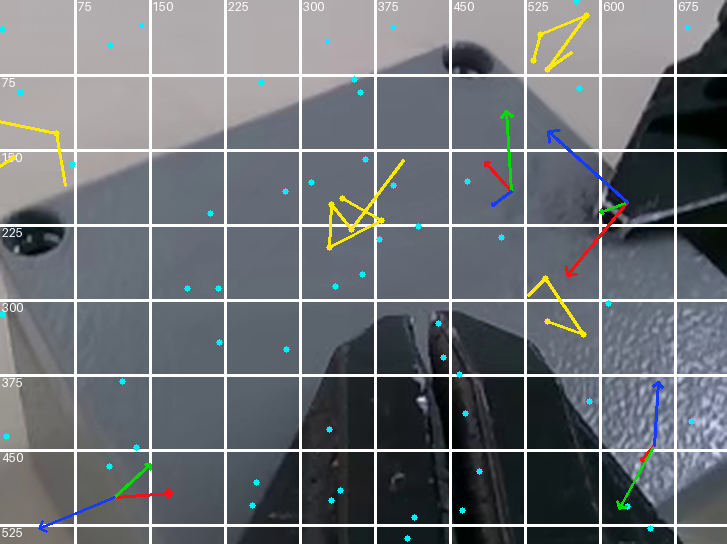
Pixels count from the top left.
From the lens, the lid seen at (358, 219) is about five inches away.
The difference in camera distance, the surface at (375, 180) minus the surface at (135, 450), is one inch.
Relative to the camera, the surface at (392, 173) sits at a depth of five inches.
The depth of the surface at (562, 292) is five inches.
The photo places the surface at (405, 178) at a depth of five inches.
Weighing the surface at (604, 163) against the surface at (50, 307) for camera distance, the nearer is the surface at (50, 307).
